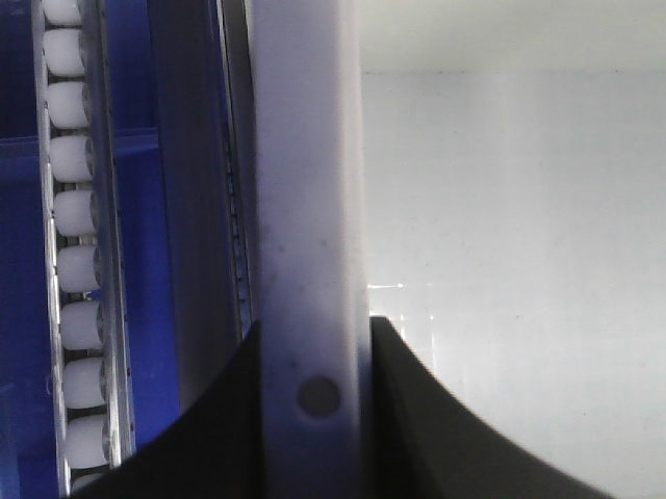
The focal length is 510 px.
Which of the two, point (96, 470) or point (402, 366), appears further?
point (96, 470)

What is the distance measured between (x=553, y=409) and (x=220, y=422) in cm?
27.2

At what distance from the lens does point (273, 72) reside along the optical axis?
0.093m

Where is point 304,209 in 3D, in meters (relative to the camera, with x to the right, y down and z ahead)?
(-0.003, -0.003, 0.091)

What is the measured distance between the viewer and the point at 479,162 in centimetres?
30.1

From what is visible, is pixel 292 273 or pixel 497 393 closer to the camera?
pixel 292 273

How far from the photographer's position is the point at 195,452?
0.069 meters

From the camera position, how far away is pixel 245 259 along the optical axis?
11.04 inches

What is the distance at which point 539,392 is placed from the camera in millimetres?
294

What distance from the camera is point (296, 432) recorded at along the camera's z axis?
84 millimetres

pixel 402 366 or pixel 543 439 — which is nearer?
pixel 402 366

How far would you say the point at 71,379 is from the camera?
1.007 feet

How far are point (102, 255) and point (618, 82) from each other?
33.2 centimetres

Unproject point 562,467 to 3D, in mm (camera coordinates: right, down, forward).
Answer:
(101, 100, 216)

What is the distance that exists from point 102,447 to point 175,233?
137mm

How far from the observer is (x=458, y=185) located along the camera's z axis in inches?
11.78

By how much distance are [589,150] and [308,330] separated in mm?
281

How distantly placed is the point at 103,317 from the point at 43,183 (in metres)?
0.091

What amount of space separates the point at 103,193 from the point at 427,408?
29.3cm

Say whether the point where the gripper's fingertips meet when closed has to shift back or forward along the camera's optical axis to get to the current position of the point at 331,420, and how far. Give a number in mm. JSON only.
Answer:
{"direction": "back", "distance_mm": 35}

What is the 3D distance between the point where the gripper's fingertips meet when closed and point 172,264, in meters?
0.174

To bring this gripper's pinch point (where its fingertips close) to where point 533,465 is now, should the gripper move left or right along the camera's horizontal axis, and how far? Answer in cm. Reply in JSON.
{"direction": "right", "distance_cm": 2.7}

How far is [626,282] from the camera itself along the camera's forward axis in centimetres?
30.4

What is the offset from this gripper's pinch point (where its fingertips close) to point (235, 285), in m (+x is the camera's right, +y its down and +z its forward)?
(-0.046, 0.001, 0.156)

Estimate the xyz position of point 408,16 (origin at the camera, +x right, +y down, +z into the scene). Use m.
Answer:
(0.040, -0.098, 0.238)
